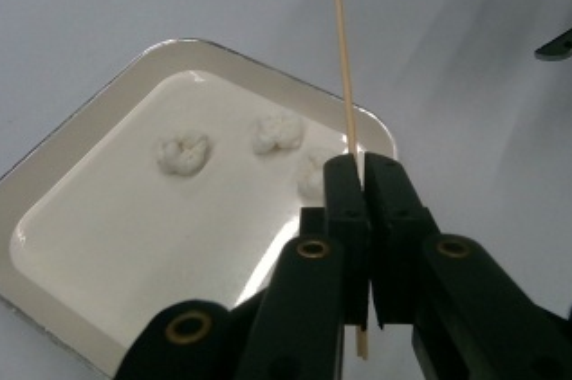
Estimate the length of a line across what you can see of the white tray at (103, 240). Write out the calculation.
Actual size ≈ 15.2 cm
Edge pixels: (32, 321), (297, 81)
Size in pixels = √((297 − 32)² + (321 − 81)²) = 358 px
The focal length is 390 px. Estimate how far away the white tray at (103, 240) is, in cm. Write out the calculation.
Depth = focal length × actual size ÷ size in pixels = 390 × 15.2 ÷ 358 = 16.6 cm
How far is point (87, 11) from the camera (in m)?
0.257
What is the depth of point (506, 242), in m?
0.181
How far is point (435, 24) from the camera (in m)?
0.257
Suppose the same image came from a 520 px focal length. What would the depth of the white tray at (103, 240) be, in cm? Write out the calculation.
Depth = focal length × actual size ÷ size in pixels = 520 × 15.2 ÷ 358 = 22.1 cm
